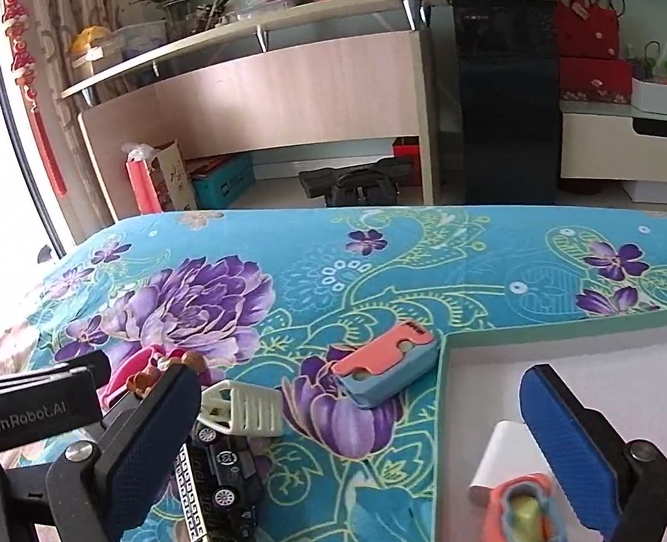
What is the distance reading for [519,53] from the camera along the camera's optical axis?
3.107 ft

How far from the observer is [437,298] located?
12.39 inches

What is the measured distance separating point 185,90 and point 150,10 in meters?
0.508

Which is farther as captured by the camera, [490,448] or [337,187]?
[337,187]

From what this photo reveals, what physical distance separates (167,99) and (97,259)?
1.373m

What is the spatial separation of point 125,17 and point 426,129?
1519 mm

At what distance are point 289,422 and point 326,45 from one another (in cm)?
136.6

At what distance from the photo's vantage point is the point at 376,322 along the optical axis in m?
0.309

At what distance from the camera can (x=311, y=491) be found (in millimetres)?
200

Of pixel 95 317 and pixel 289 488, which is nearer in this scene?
pixel 289 488

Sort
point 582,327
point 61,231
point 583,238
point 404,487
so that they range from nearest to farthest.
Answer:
point 404,487 → point 582,327 → point 583,238 → point 61,231

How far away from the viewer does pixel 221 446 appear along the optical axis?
203 mm

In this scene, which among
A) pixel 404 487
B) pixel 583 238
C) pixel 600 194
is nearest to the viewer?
pixel 404 487

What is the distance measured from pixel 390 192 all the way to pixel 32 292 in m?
1.005

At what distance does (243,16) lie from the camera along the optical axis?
135.9 cm

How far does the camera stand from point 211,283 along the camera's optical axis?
0.397m

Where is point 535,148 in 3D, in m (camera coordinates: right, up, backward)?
(0.642, 0.390, -1.103)

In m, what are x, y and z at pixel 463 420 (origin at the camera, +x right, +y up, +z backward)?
(0.077, -0.091, -0.219)

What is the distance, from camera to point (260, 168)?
1838mm

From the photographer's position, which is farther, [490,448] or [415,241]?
[415,241]

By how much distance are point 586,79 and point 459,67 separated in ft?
1.686

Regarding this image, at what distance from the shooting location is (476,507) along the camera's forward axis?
0.170 meters

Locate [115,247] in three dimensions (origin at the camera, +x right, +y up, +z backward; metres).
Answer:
(-0.319, 0.032, -0.516)
